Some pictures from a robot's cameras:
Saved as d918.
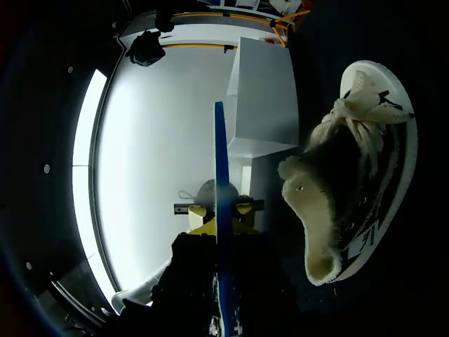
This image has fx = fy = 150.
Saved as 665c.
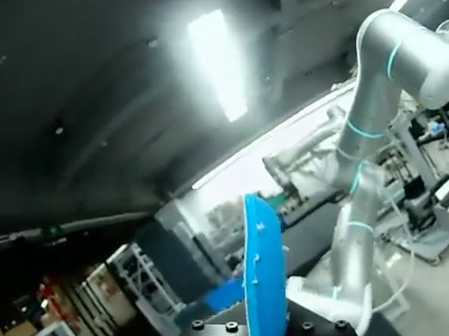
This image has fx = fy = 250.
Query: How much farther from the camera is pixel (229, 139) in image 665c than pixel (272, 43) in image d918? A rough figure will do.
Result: 4640 millimeters
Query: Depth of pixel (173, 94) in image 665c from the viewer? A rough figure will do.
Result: 3225 millimeters
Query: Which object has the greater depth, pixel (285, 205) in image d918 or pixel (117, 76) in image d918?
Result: Pixel (117, 76) in image d918
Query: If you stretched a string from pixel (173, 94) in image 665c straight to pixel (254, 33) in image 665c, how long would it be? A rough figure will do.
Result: 1318 millimeters
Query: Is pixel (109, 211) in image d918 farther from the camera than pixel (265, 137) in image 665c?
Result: Nope
